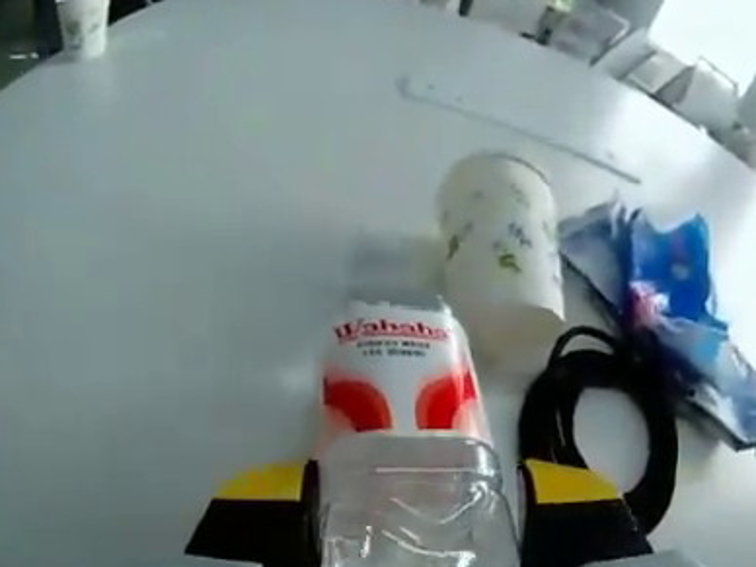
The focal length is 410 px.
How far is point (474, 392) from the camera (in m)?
0.126
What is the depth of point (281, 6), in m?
0.536
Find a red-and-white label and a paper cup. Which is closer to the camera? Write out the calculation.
Red-and-white label: at (398, 373), depth ≈ 12.0 cm
Paper cup: at (497, 207), depth ≈ 18.3 cm
Compare the depths: 12.0 < 18.3
Closer to the camera: red-and-white label
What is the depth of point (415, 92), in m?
0.396
